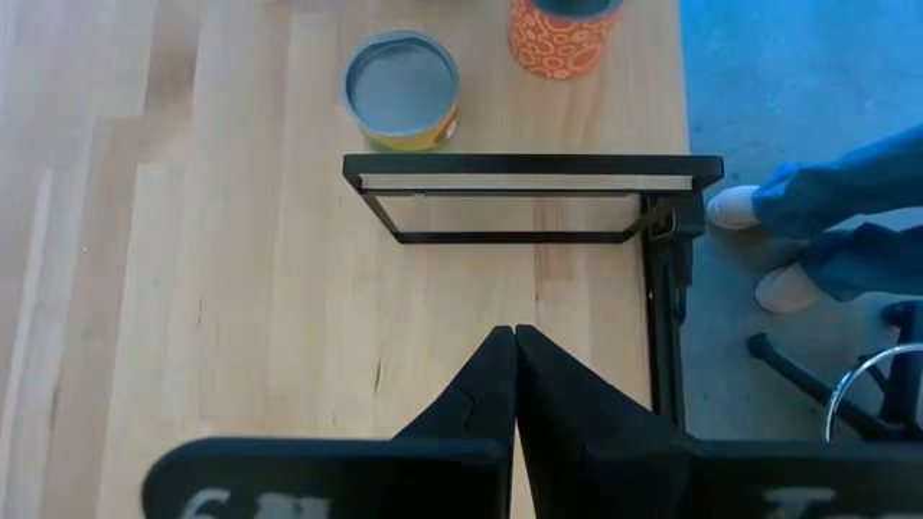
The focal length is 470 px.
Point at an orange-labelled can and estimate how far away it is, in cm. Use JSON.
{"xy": [558, 28], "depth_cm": 24.5}
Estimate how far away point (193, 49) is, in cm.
46.6
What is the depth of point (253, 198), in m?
0.436
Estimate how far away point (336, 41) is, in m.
0.463
